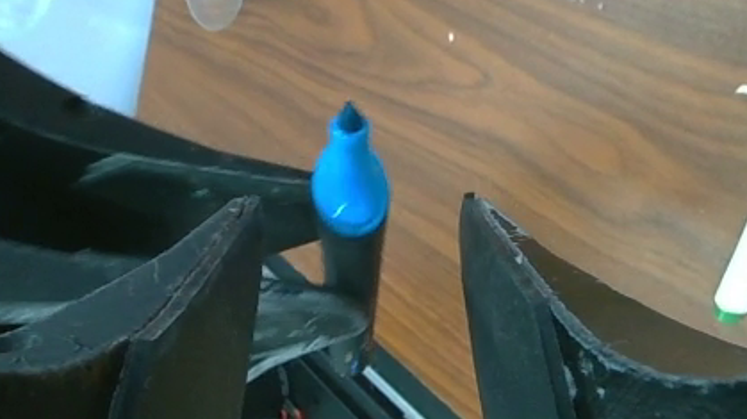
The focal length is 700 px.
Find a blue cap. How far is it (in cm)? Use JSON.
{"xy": [348, 177], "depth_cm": 14.7}
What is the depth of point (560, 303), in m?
0.088
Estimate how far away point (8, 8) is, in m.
0.453
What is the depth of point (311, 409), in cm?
47.0
